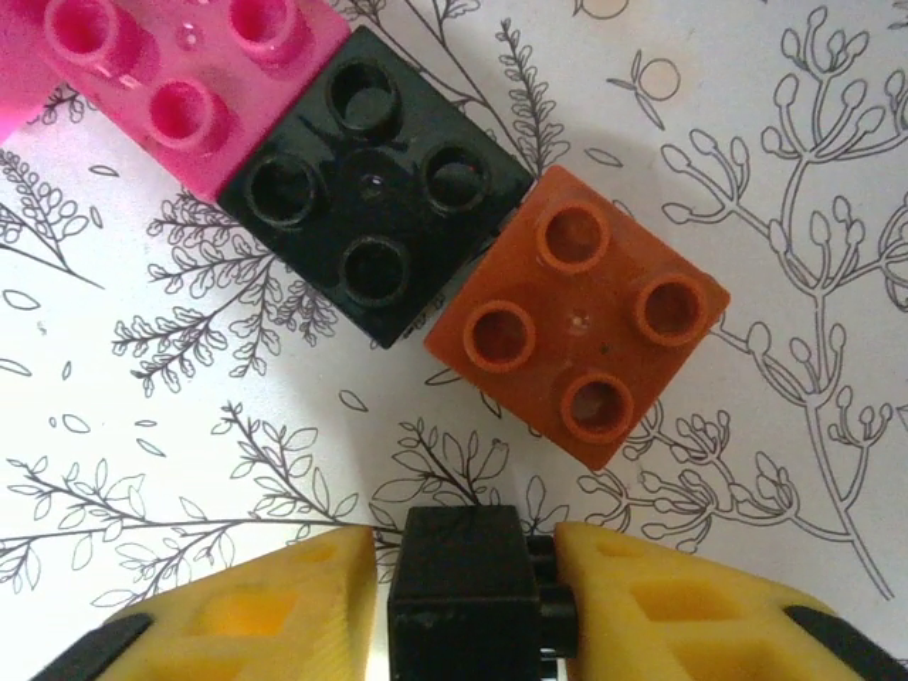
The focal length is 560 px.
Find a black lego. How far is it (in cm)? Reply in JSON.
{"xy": [466, 602], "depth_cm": 6.8}
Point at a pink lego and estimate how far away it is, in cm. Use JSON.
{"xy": [185, 71], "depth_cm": 7.2}
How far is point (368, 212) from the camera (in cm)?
7.4
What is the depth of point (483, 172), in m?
0.073
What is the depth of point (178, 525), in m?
0.100
